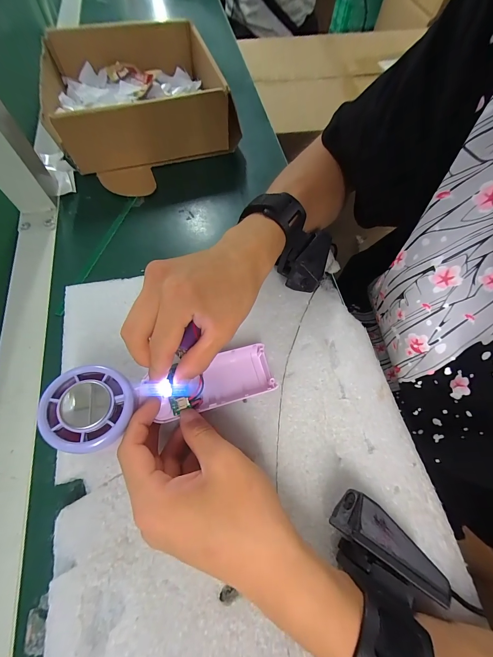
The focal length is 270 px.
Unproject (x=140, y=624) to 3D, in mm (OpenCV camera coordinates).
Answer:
(-68, 190, 173)

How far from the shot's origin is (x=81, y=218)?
325 millimetres

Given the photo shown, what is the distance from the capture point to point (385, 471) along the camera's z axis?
214mm

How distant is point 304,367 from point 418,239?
0.439ft

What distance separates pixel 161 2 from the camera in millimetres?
638

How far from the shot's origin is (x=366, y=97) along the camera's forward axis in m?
0.261

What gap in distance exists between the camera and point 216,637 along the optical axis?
172 mm

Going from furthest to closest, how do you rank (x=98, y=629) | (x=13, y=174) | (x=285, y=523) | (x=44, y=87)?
1. (x=44, y=87)
2. (x=13, y=174)
3. (x=98, y=629)
4. (x=285, y=523)

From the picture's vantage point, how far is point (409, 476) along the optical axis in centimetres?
21.5

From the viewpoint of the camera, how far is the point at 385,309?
9.81 inches

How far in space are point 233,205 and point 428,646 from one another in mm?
398

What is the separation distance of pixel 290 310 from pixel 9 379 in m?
0.268

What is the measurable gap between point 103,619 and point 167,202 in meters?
0.381

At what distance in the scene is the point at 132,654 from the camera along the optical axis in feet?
0.546

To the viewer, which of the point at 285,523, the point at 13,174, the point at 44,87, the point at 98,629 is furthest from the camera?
the point at 44,87

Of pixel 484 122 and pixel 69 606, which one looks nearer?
pixel 484 122

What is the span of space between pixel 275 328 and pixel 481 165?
181 mm

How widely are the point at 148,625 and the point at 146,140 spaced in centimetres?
45.1

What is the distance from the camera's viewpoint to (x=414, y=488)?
8.34 inches

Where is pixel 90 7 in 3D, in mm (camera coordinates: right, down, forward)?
(-341, -700, 591)

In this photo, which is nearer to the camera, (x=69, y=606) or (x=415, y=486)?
(x=69, y=606)

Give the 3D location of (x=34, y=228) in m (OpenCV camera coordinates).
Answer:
(-0.244, -0.115, 0.312)

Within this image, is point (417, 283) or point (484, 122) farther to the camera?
point (417, 283)
